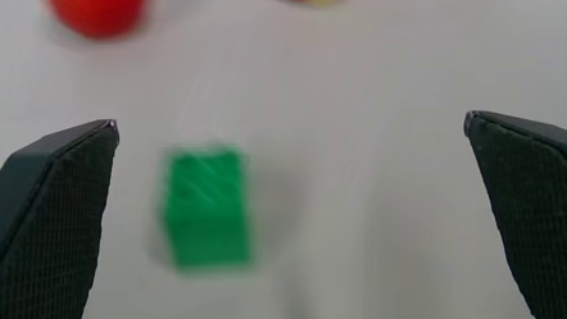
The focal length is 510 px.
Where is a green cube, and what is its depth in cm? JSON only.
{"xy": [209, 205], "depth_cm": 18.4}
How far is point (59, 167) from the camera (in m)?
0.07
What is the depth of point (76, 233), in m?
0.08
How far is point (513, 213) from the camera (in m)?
0.09
